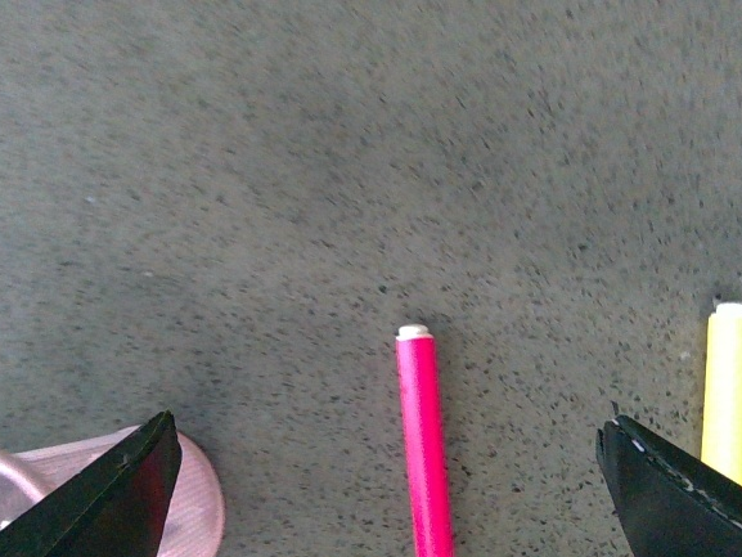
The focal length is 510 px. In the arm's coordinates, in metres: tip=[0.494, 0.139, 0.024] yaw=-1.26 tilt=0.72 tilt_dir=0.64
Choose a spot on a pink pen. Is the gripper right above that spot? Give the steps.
Pink pen: pixel (414, 341)
Going straight down, the gripper lands at: (433, 411)
Error right in the picture ≈ -0.008 m
Error up in the picture ≈ 0.029 m
Picture right, in the arm's axes = (cos(yaw), sin(yaw)) = (cos(-1.26), sin(-1.26)) = (0.306, -0.952)
Picture up, in the arm's axes = (-sin(yaw), cos(yaw)) = (0.952, 0.306)
Move = error right · picture right + error up · picture up = -0.008 · (0.306, -0.952) + 0.029 · (0.952, 0.306) = (0.025, 0.016) m
New position = tip + move = (0.494, 0.139) + (0.025, 0.016) = (0.519, 0.155) m
Distance to move = √(0.025² + 0.016²) = 0.030 m
Lined up (within 0.02 m)? 0.030 ≥ 0.02, so no
